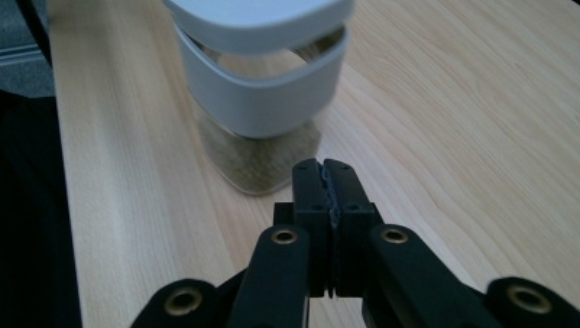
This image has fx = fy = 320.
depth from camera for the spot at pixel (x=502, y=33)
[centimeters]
35.8 centimeters

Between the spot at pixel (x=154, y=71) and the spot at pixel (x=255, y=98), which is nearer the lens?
the spot at pixel (x=255, y=98)

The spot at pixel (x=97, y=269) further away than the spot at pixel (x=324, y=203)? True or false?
true

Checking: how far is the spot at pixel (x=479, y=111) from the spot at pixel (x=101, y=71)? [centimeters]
33.5 centimeters

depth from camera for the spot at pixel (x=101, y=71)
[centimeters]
26.6 centimeters

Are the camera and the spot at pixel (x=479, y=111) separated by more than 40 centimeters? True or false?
false

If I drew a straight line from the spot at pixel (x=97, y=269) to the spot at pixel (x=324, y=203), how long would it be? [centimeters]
16.6 centimeters

